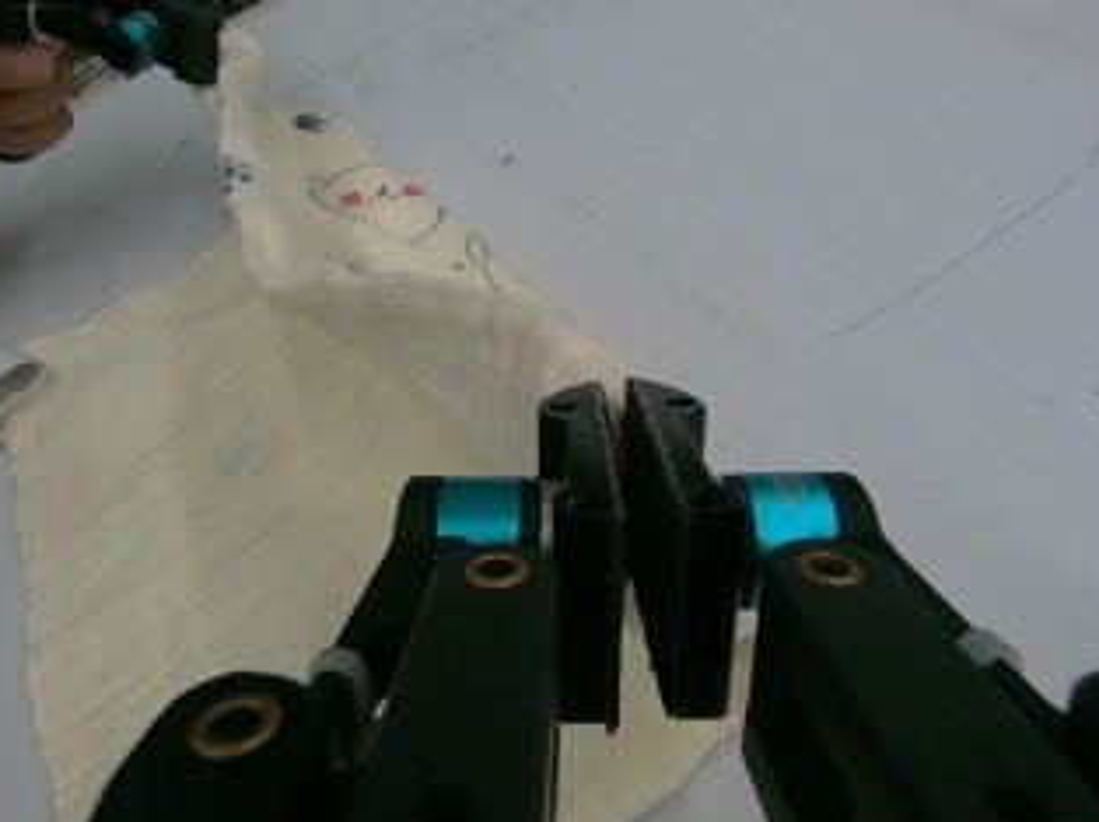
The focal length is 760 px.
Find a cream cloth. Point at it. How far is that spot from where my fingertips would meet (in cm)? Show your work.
Where the fingertips would meet: pixel (594, 463), depth: about 11.2 cm
Cream cloth: pixel (229, 428), depth: about 26.3 cm
Forward = object depth - fingertip depth = 26.3 - 11.2 = 15.1 cm
Right of the fingertips: about -11.5 cm
Down from the fingertips: about -0.3 cm
Distance = sqrt(forward^2 + right^2 + down^2) = sqrt(15.1^2 + (-11.5)^2 + (-0.3)^2) = 19.0 cm
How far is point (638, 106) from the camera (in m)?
0.32
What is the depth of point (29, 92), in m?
0.31
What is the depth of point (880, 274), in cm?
23.0
